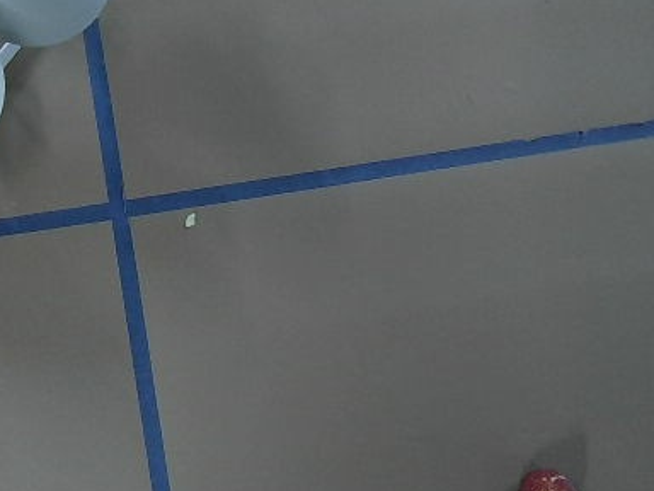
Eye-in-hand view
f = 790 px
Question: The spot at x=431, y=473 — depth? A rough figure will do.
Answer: 44 cm

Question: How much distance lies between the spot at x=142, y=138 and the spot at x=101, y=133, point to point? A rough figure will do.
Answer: 2 cm

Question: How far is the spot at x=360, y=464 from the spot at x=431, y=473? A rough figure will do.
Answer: 4 cm

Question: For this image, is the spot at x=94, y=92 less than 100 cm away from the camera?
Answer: yes

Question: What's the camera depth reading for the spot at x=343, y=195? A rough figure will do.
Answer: 45 cm

